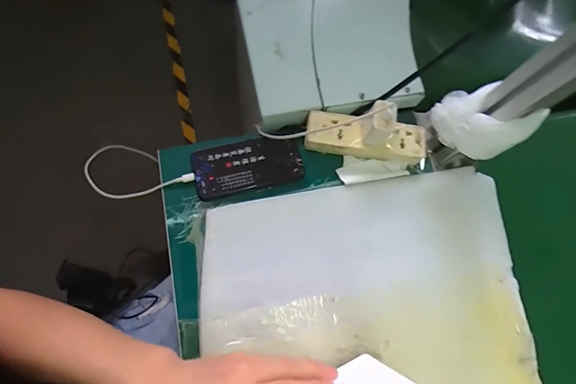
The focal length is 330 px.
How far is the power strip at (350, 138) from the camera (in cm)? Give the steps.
Opposite edges: (305, 128), (426, 145)
True span across the line of sight ≈ 17.2 cm
Span in the image = √((426 − 305)² + (145 − 128)²) = 122 px
Distance = focal length × true span ÷ span in the image = 330 × 17.2 ÷ 122 = 46.5 cm
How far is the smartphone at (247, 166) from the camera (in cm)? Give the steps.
Opposite edges: (194, 177), (300, 153)
True span across the line of sight ≈ 15.4 cm
Span in the image = √((300 − 194)² + (177 − 153)²) = 109 px
Distance = focal length × true span ÷ span in the image = 330 × 15.4 ÷ 109 = 46.6 cm
